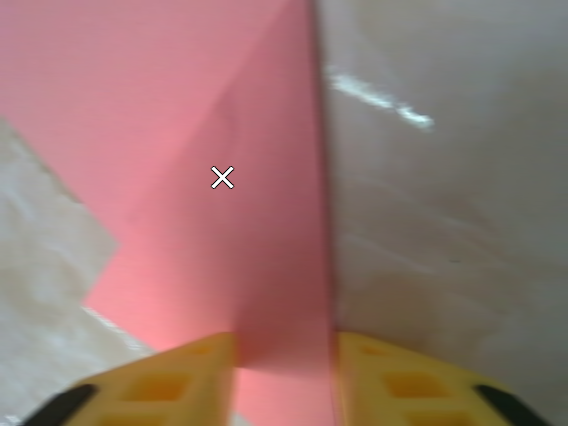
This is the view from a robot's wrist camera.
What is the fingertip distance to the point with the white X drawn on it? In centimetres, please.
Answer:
~4.9 cm
